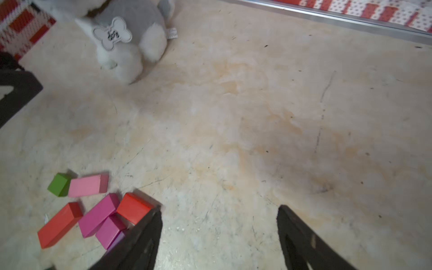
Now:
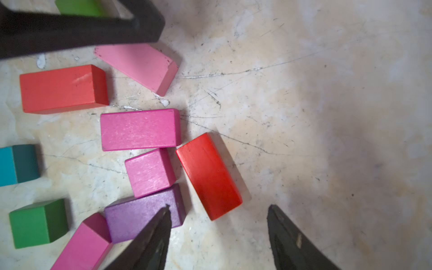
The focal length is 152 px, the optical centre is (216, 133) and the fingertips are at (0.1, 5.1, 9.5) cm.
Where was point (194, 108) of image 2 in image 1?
[122, 186]
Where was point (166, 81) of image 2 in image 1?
[103, 184]
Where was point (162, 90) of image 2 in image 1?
[103, 189]
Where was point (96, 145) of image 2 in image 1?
[82, 241]
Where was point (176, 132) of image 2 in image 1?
[115, 202]
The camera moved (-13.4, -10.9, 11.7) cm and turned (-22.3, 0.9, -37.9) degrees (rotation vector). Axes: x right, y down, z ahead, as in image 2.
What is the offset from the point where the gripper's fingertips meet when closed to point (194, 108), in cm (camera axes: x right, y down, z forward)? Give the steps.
Match in image 1: (122, 186)
Lens distortion: small
Without the rotation = (122, 186) rotated by (22.3, -0.9, 37.9) degrees = (123, 58)
Shift in x = 123 - 194 = -71 px
Pixels from centre = 123 - 216 = -93 px
Depth = (focal length * move right - pixels from centre * move ahead) / shift = (152 * (-13.4) - (-93) * 11.7) / (-71) = (-2036.8 - (-1088.1)) / (-71) = -948.7 / (-71) = 13.4 cm
Right of the camera: about -1.9 cm
Down from the camera: about -2.0 cm
From the fingertips = (right, down, depth) - fingertips = (-1.9, -2.0, 13.4) - (0.1, 5.1, 9.5) = (-2.0, -7.1, 3.9) cm
Would the fingertips close on that exact spot? no
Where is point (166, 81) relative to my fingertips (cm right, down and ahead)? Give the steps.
Match in image 1: (103, 184)
Lens distortion: small
Without the rotation = (103, 184) rotated by (22.3, -0.9, 37.9) degrees = (106, 43)
Shift in x = 106 - 166 = -60 px
Pixels from centre = 106 - 216 = -110 px
Depth = (focal length * move right - pixels from centre * move ahead) / shift = (152 * (-13.4) - (-110) * 11.7) / (-60) = (-2036.8 - (-1287)) / (-60) = -749.8 / (-60) = 12.5 cm
Right of the camera: about -4.1 cm
Down from the camera: about -4.0 cm
From the fingertips = (right, down, depth) - fingertips = (-4.1, -4.0, 12.5) - (0.1, 5.1, 9.5) = (-4.2, -9.1, 3.0) cm
Would the fingertips close on that exact spot? no
